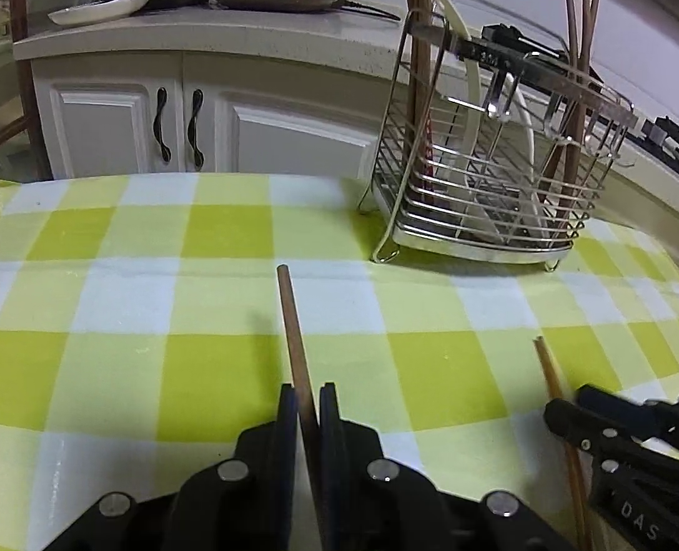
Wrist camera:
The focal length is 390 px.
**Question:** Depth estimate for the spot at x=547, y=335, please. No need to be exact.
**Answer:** 226 mm.

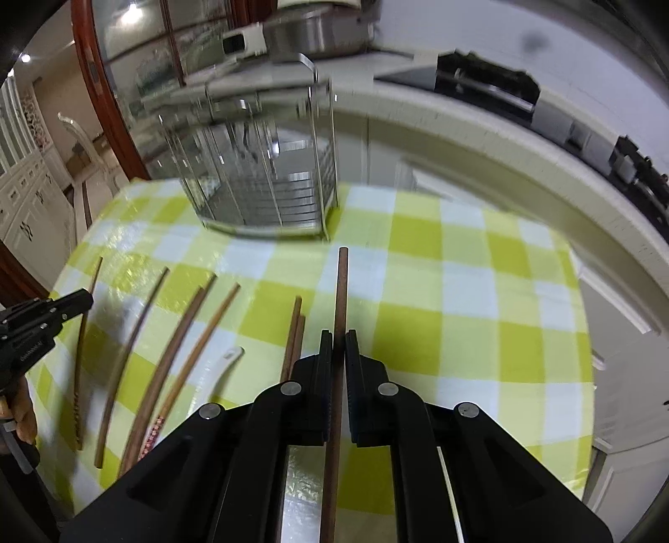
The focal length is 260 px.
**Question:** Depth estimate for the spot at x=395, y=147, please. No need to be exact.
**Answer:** 365 mm.

